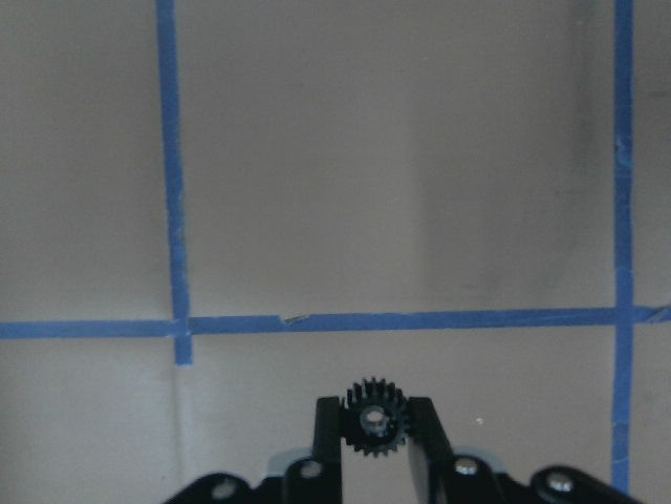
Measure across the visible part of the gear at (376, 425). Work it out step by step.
Physical span ≈ 2.1 cm
Edges: (371, 379), (379, 452)
Apparent span = √((379 - 371)² + (452 - 379)²) = 73 px
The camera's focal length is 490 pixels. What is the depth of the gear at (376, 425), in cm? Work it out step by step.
Depth = focal length × physical span / apparent span = 490 × 2.1 / 73 = 14.1 cm
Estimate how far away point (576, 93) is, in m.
0.26
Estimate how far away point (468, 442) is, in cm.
27.8
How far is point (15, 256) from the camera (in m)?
0.27
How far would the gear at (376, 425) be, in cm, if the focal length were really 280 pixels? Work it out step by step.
Depth = focal length × physical span / apparent span = 280 × 2.1 / 73 = 8.1 cm
